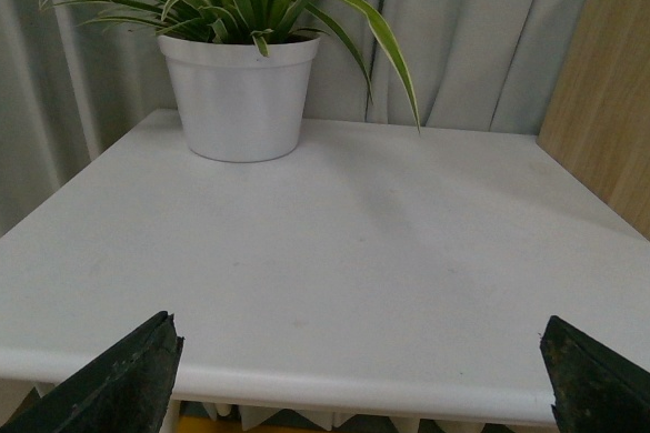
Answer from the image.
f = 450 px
the plant left or right of hand:
left
TCP to the plant along tool axis (centimeters):
40
wrist image vertical delta from the tool axis to the plant (centimeters; count up as positive):
5
